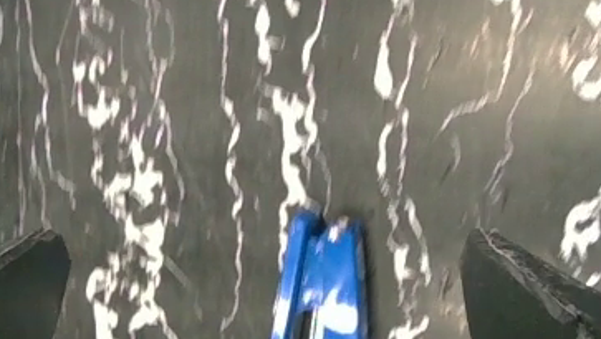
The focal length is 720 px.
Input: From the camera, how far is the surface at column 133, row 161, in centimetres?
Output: 43.9 cm.
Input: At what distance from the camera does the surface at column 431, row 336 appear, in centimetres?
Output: 38.1 cm.
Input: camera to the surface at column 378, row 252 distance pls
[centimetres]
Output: 38.7 cm.
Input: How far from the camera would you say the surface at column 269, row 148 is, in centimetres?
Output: 40.5 cm.
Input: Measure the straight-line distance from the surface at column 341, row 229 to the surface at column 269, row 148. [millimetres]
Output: 69 mm.
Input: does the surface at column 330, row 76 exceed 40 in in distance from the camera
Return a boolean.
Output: False
